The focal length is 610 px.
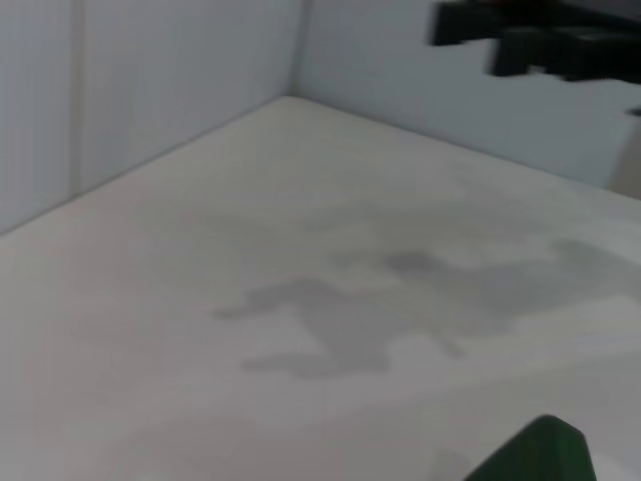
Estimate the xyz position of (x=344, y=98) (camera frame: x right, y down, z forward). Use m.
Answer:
(0.037, -0.179, 0.755)

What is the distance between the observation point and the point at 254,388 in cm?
32.6

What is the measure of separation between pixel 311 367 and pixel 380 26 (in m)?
0.483

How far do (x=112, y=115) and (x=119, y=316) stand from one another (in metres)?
0.183

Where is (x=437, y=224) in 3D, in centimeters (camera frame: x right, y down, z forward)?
(10.8, -1.6, 53.5)

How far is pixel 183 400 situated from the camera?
1.016 ft

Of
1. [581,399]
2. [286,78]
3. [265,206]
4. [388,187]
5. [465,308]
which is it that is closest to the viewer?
[581,399]

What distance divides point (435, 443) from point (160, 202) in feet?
0.918

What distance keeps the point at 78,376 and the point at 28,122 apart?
174mm

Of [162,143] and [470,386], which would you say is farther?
[162,143]

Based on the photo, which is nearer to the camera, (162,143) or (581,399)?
(581,399)

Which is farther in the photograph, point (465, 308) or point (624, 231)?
point (624, 231)

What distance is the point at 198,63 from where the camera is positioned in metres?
0.558

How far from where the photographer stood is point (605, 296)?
1.577 ft

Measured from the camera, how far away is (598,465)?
0.323 meters

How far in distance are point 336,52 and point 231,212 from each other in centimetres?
33.4

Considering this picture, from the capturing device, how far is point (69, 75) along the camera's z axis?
40.7 cm

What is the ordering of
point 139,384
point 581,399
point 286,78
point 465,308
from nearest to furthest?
point 139,384 → point 581,399 → point 465,308 → point 286,78

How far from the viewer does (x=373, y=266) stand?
45.7 cm

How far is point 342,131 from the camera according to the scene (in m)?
0.701

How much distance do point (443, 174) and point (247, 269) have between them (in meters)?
0.299

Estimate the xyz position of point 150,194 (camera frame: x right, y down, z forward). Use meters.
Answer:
(-0.130, -0.039, 0.488)

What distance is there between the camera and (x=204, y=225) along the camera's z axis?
0.463 meters
